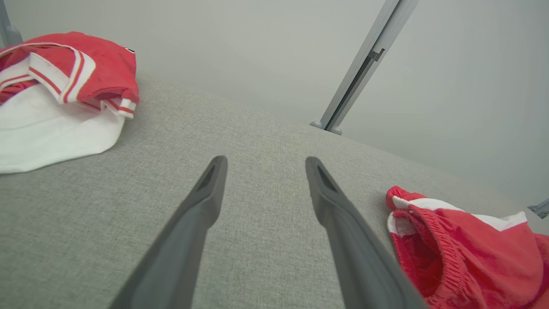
Find the distance between the spot at (x=234, y=259) and the spot at (x=356, y=75).
a) 61.4 cm
b) 32.9 cm
c) 17.6 cm
d) 114.5 cm
a
distance the spot at (x=489, y=157) and the spot at (x=201, y=80)
a) 104.1 cm
b) 62.6 cm
a
Roughly how far is the spot at (x=417, y=214) from the spot at (x=300, y=65) in the actual scene?
a) 49.2 cm
b) 87.9 cm
a
